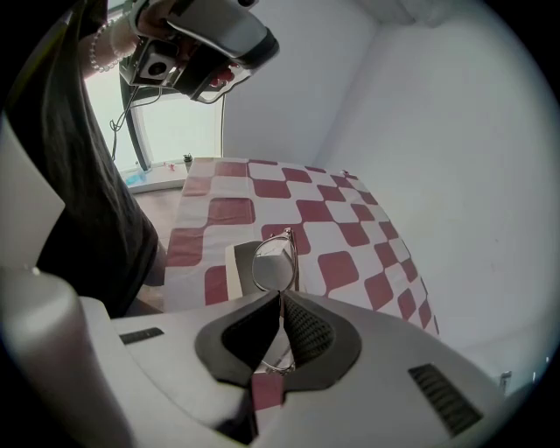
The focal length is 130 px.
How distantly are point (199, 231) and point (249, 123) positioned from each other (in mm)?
1148

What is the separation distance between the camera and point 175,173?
1098 millimetres

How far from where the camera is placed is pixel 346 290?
0.20 meters

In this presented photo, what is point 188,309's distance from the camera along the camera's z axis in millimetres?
131

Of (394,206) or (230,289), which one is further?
(394,206)

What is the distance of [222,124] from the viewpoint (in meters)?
0.94

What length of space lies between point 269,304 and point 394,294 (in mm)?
313

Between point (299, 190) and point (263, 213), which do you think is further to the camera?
point (299, 190)

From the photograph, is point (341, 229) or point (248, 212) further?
point (341, 229)

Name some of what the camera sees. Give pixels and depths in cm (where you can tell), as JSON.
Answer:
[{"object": "glasses", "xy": [274, 262]}, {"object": "case", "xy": [239, 270], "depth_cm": 16.5}]

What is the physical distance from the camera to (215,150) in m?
1.28

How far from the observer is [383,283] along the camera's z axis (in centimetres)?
23.4

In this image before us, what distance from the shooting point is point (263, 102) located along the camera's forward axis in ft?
2.72

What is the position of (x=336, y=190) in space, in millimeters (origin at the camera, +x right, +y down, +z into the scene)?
(171, -103, 385)

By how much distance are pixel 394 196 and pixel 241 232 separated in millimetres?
1045

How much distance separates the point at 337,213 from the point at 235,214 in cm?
23.9

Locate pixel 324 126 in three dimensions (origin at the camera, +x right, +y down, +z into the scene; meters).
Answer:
(0.437, -0.990, 1.133)

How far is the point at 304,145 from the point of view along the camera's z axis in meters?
1.28
